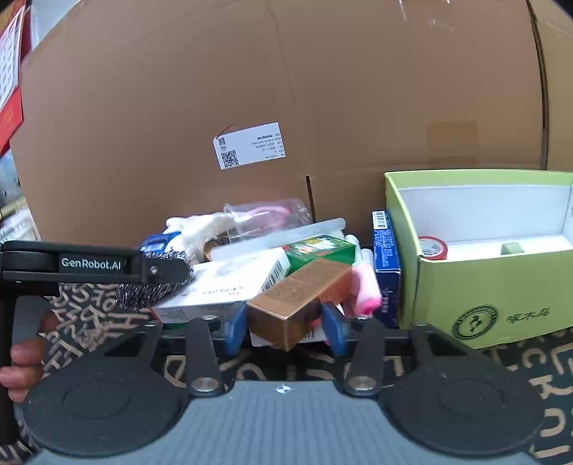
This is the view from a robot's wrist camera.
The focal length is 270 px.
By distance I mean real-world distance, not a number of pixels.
The direct distance between the spot at <241, 185> and the spot at <217, 125> works out to 8 centimetres.
The distance of the spot at <101, 197> from the spot at <230, 213> is about 25 centimetres.
A string stretched from the spot at <279, 367> to the spot at <190, 283> would measure 10 centimetres.
Looking at the spot at <190, 283> and the spot at <241, 185>, what sits nearer the lens is the spot at <190, 283>.
Of the two, the spot at <161, 315> and the spot at <217, 125>, the farther is the spot at <217, 125>.
In camera coordinates, the spot at <279, 367> has a depth of 19 centimetres.
Measured from the camera, the spot at <230, 213> is 32 centimetres away.
Looking through the camera, the spot at <101, 197> is about 37 centimetres away.
